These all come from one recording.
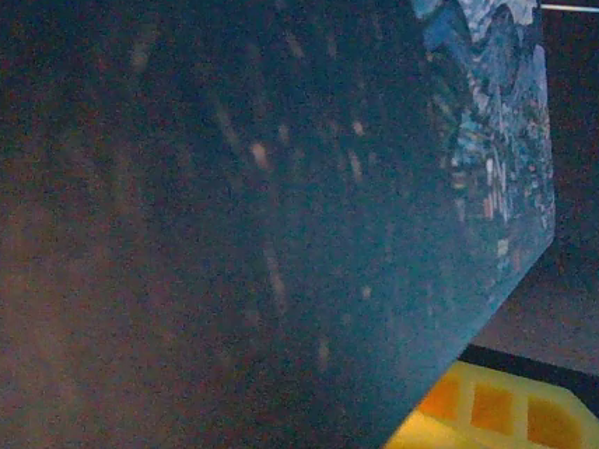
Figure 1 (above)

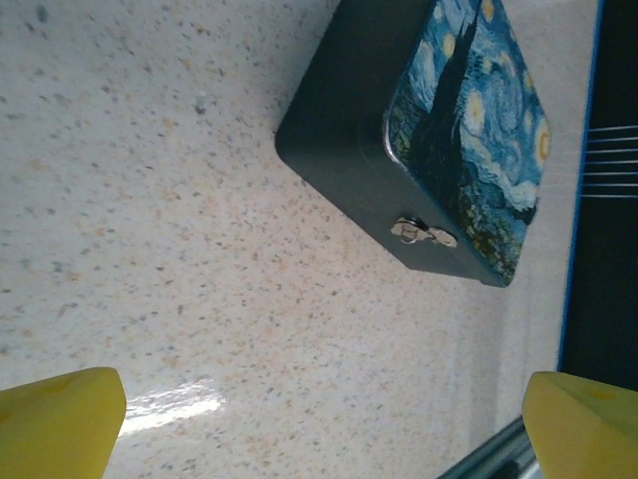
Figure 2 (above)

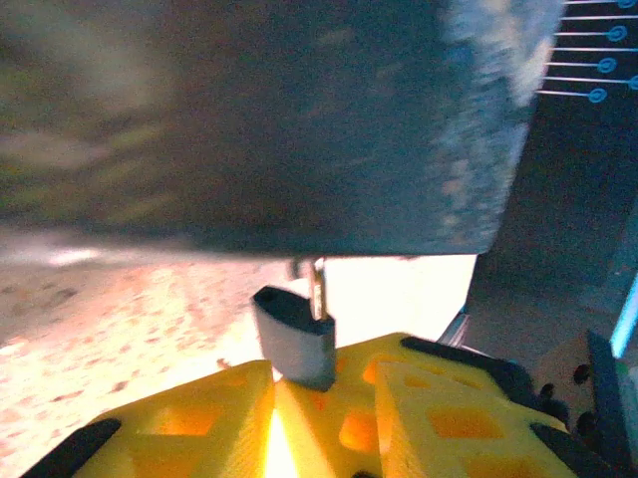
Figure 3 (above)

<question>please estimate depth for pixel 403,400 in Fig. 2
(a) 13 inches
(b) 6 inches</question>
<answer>a</answer>
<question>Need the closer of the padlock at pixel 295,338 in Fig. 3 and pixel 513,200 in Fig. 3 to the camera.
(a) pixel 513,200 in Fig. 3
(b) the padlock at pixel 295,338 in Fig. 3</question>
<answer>b</answer>
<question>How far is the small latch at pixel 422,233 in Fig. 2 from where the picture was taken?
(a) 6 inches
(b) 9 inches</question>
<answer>b</answer>
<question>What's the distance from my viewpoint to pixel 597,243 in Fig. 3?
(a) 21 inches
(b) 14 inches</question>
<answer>a</answer>
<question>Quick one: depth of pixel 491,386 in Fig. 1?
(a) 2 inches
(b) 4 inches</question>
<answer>b</answer>
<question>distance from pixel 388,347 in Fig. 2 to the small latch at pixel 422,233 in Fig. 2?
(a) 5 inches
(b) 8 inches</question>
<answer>a</answer>
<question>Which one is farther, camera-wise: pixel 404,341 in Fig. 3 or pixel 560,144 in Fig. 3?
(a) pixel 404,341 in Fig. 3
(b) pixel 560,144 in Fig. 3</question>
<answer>b</answer>
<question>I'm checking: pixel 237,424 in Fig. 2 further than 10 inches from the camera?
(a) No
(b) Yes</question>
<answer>a</answer>
